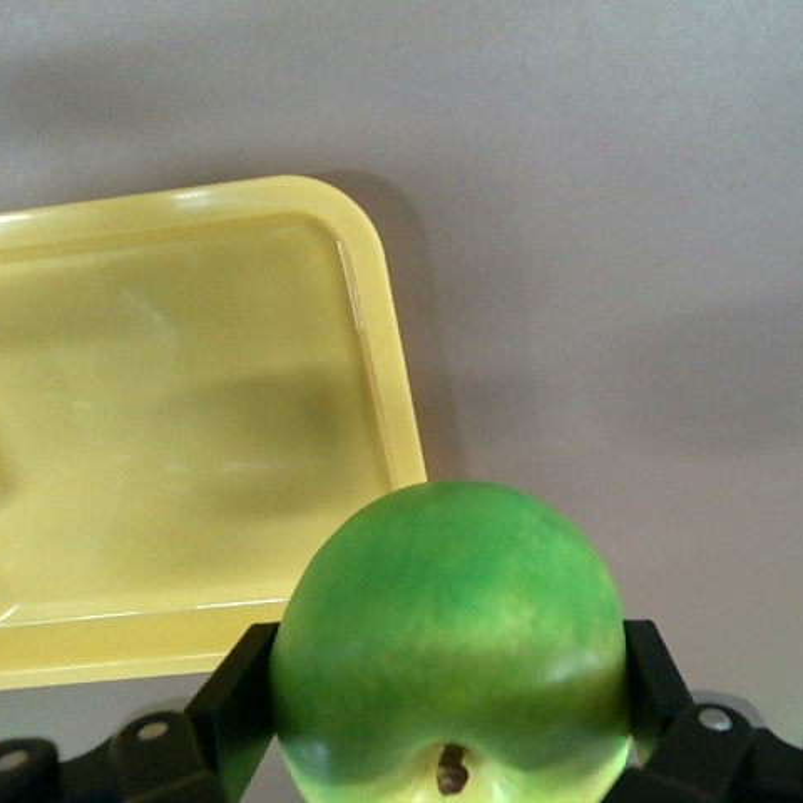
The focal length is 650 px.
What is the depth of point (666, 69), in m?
0.27
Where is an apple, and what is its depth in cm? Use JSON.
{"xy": [450, 636], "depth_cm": 11.6}
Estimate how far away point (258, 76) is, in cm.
26.8
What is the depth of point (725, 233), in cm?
29.7
